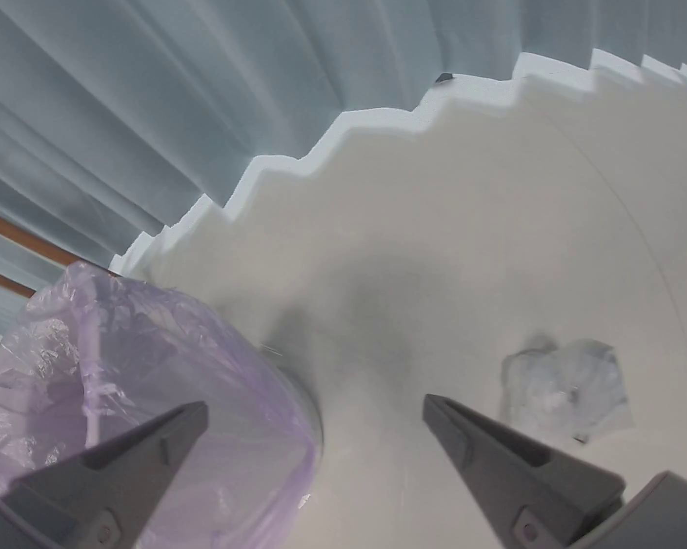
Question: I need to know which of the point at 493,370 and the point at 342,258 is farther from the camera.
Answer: the point at 342,258

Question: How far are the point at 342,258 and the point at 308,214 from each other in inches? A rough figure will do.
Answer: Close to 5 inches.

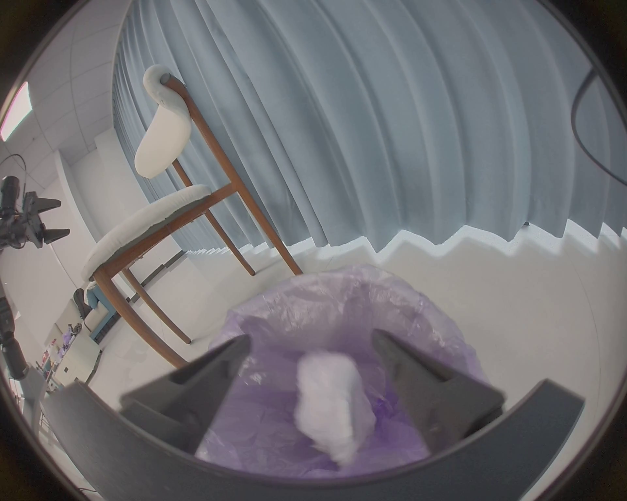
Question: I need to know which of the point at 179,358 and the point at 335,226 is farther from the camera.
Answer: the point at 335,226

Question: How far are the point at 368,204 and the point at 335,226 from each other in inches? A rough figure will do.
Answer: Close to 7 inches.

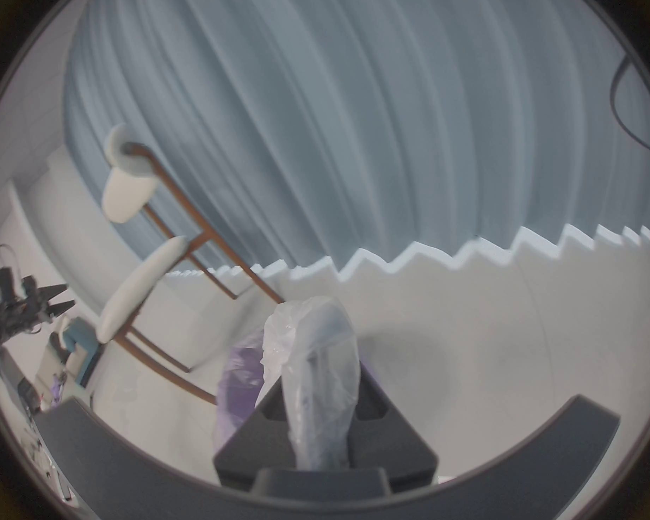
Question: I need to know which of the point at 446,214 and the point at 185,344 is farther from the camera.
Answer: the point at 185,344

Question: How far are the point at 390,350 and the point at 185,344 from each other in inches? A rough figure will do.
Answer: Close to 40 inches.

